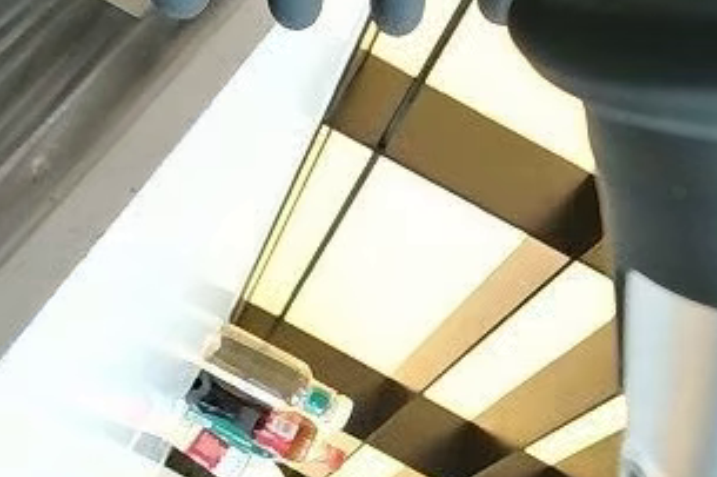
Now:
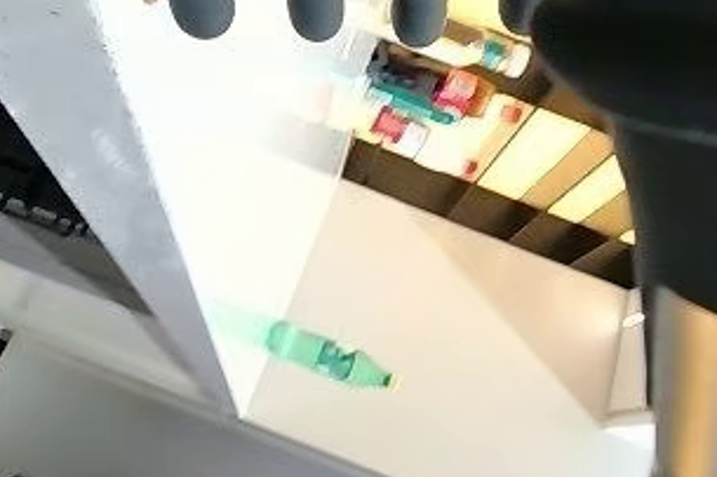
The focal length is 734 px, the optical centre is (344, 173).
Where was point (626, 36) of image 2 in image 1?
on the gripper
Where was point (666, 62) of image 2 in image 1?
on the gripper
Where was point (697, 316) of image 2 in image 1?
on the gripper
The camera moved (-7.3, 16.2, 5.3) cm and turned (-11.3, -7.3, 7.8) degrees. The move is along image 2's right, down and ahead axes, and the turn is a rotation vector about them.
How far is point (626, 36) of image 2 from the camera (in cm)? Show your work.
Match in image 1: it moves with the camera, so can't triangulate
Estimated depth ≈ 6.8 cm
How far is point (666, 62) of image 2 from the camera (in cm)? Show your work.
Match in image 1: it moves with the camera, so can't triangulate
Estimated depth ≈ 6.6 cm
